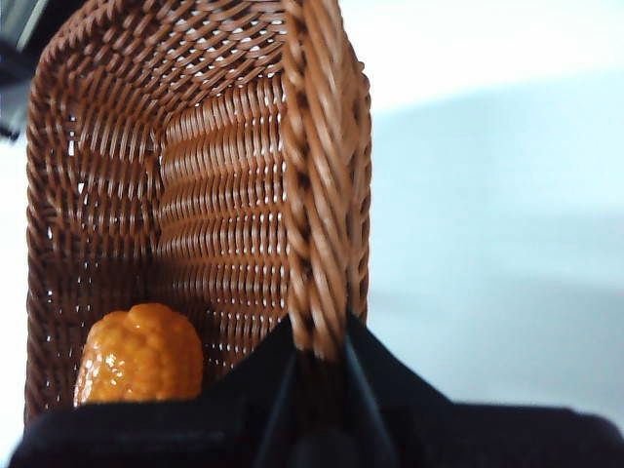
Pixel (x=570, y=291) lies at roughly 26.2 centimetres from the camera.
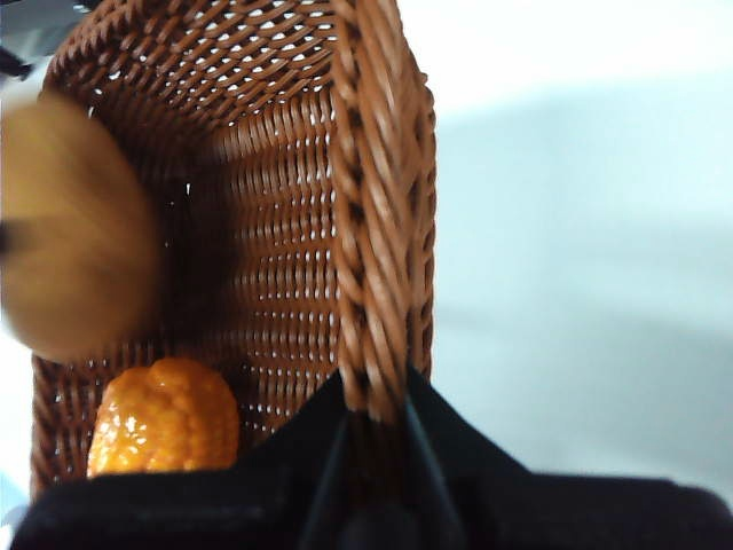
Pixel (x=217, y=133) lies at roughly 23.9 centimetres from the camera.
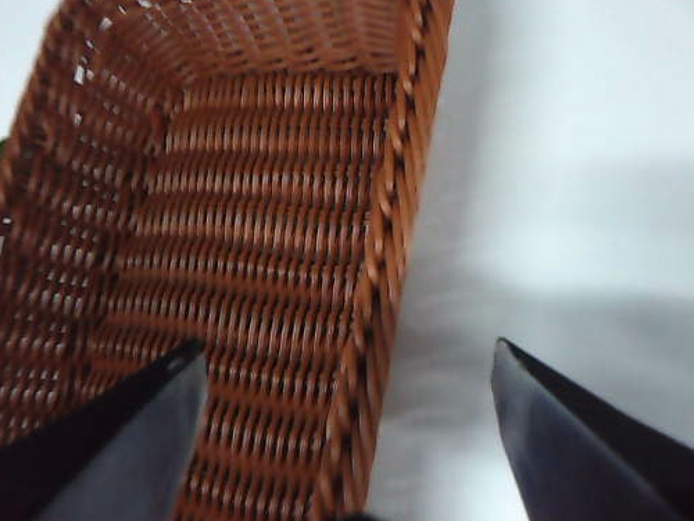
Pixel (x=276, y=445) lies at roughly 24.7 centimetres from the camera.
